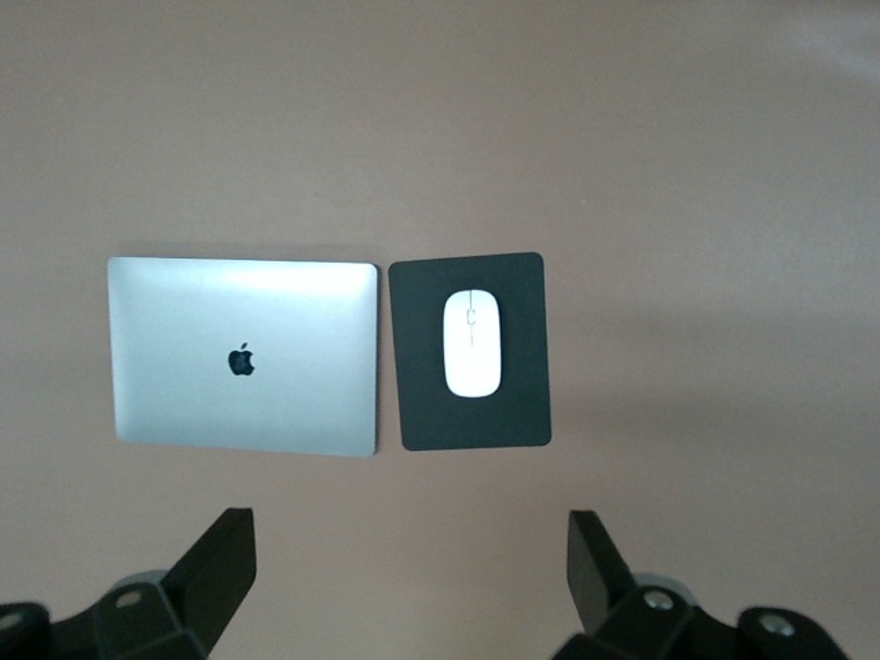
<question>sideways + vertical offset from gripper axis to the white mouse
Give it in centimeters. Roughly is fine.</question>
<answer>right by 4, then up by 4</answer>
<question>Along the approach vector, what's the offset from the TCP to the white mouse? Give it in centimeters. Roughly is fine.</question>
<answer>40</answer>
